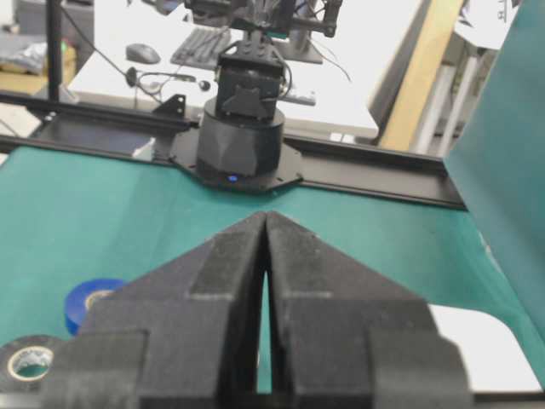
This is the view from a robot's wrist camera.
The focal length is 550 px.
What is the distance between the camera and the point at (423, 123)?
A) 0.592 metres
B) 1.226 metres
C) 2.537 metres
C
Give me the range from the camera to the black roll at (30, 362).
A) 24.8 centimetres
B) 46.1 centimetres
B
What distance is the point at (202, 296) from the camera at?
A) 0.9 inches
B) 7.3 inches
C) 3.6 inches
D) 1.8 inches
C
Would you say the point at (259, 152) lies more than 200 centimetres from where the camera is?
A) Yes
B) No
B
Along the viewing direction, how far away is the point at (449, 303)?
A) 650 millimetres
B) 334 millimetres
A
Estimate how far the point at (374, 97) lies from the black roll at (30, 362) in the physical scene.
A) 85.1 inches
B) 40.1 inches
A
